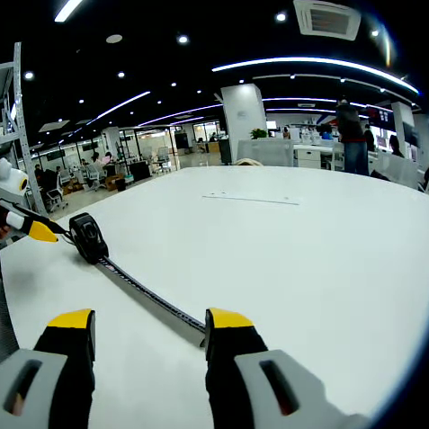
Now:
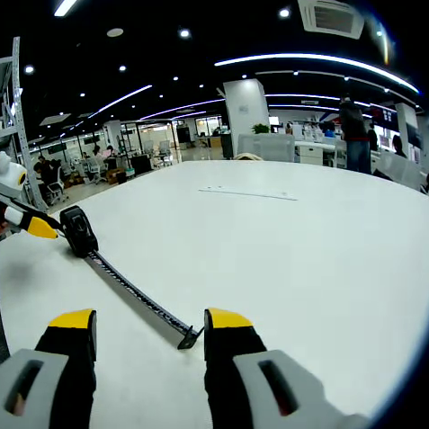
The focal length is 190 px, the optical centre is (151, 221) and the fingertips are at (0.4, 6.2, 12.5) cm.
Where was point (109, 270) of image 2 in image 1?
[123, 276]
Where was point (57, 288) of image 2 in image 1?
[67, 293]
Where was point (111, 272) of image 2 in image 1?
[126, 278]
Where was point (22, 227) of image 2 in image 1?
[23, 231]
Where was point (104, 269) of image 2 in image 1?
[118, 275]
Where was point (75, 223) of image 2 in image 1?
[85, 230]
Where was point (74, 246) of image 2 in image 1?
[84, 253]
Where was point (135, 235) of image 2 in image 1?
[145, 241]
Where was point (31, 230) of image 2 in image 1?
[32, 234]
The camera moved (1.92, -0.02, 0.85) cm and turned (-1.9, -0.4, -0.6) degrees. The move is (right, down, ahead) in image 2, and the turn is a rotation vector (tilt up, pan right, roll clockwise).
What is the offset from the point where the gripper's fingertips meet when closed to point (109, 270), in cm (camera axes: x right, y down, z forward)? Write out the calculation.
In image 1: (123, 276)
Lens distortion: small
With the camera's turn undone = (123, 276) rotated by (1.9, 0.4, 0.6) degrees = (124, 269)
Disparity in x = 124 - 109 = 15 px
Pixels from centre = 124 - 151 = -27 px
Depth = (focal length * move right - pixels from centre * move ahead) / disparity = (190 * 1.92 - (-27) * 0.85) / 15 = (364.8 - (-22.95)) / 15 = 387.75 / 15 = 25.9 cm
Right of the camera ~ -5.9 cm
Down from the camera ~ 6.9 cm
Offset = (right, down, depth) - fingertips = (-5.9, 6.9, 25.9) - (0.4, 6.2, 12.5) = (-6.3, 0.7, 13.4) cm
Is that point where the fingertips would close? no
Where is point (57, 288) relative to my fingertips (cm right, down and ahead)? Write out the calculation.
In image 1: (67, 293)
Lens distortion: too large to triangulate
Depth ~ 25.6 cm
Right of the camera ~ -14.6 cm
Down from the camera ~ 10.3 cm
Offset = (right, down, depth) - fingertips = (-14.6, 10.3, 25.6) - (0.4, 6.2, 12.5) = (-15.0, 4.1, 13.1) cm
Is that point where the fingertips would close? no
